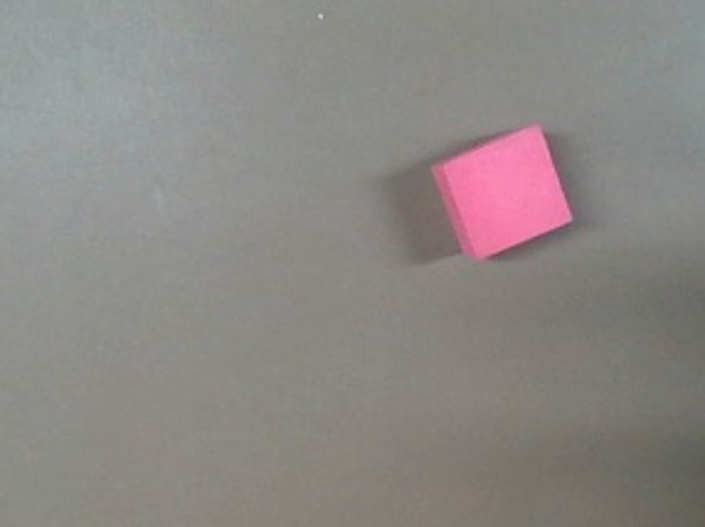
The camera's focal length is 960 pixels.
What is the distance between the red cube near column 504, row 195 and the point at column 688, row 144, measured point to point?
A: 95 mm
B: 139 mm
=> B
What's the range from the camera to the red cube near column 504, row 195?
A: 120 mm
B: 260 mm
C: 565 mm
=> C
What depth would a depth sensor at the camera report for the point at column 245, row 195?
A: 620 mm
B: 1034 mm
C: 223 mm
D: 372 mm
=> A
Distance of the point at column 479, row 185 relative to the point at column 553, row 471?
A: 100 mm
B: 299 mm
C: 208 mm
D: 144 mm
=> C
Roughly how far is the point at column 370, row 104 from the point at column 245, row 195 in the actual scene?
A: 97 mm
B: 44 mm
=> A
